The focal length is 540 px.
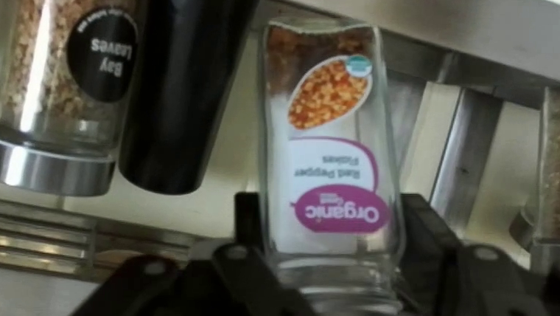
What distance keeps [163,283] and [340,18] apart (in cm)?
10.5

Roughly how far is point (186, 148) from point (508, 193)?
18.6 cm

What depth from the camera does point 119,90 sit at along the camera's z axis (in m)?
0.180

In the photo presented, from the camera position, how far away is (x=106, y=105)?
0.178 metres

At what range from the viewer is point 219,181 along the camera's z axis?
0.849ft

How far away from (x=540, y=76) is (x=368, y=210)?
0.312ft

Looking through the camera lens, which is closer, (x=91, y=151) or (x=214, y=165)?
(x=91, y=151)

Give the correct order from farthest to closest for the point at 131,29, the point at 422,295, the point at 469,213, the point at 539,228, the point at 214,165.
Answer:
the point at 469,213
the point at 214,165
the point at 539,228
the point at 131,29
the point at 422,295

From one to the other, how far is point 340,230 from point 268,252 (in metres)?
0.020

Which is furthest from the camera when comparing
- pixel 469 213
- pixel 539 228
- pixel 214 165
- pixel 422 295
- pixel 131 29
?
pixel 469 213

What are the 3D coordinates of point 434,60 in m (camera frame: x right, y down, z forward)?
(0.075, -0.048, 0.274)

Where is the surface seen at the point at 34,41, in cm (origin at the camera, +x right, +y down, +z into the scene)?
(-7.8, -3.7, 16.5)

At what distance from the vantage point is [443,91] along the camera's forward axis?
28.6 centimetres

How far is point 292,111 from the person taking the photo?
0.511 ft

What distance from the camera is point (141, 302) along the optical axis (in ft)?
0.338

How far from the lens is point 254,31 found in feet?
0.811

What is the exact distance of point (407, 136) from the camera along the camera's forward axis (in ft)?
0.929

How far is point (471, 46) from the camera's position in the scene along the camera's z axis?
19.0 centimetres

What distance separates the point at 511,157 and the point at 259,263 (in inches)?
8.78

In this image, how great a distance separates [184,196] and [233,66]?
77mm

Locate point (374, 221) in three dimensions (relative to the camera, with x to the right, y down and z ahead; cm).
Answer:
(2.6, 1.7, 15.1)

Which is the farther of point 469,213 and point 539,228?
point 469,213

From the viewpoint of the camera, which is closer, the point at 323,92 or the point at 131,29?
the point at 323,92
